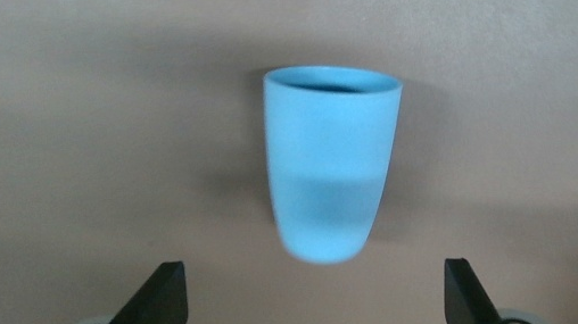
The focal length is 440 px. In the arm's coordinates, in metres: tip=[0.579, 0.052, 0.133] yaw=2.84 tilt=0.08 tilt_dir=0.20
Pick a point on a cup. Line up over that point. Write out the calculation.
Cup: pixel (329, 176)
Going straight down, the gripper lands at: (334, 196)
Error right in the picture ≈ -0.003 m
Error up in the picture ≈ 0.012 m
Picture right, in the arm's axes = (cos(yaw), sin(yaw)) = (cos(2.84), sin(2.84)) = (-0.955, 0.297)
Picture up, in the arm's axes = (-sin(yaw), cos(yaw)) = (-0.297, -0.955)
Move = error right × picture right + error up × picture up = -0.003 × (-0.955, 0.297) + 0.012 × (-0.297, -0.955) = (-0.001, -0.012) m
New position = tip + move = (0.579, 0.052) + (-0.001, -0.012) = (0.578, 0.040) m
Distance to move = √((-0.001)² + (-0.012)²) = 0.012 m
Lined up before moving (within 0.02 m)? 0.012 < 0.02, so yes
